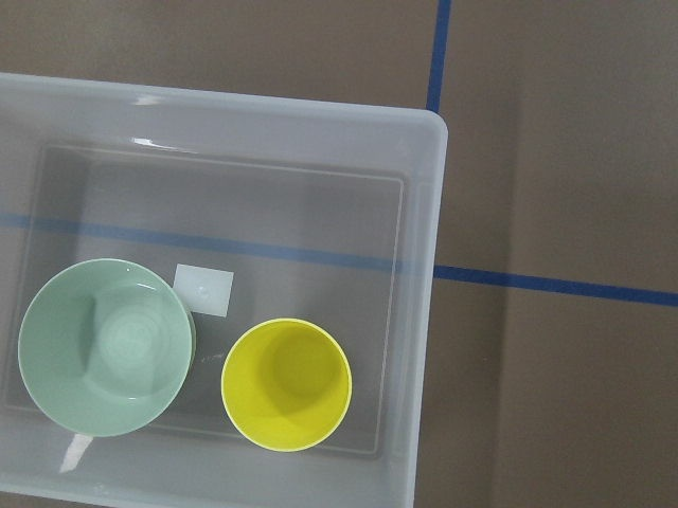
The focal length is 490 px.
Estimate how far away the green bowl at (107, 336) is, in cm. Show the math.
Physical size ≈ 12.0 cm
Opposite edges: (44, 287), (165, 407)
Size in pixels = √((165 - 44)² + (407 - 287)²) = 170 px
Distance = focal length × physical size / size in pixels = 490 × 12.0 / 170 = 34.6 cm
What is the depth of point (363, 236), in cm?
37.5
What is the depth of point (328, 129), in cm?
31.5
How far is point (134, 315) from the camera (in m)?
0.38
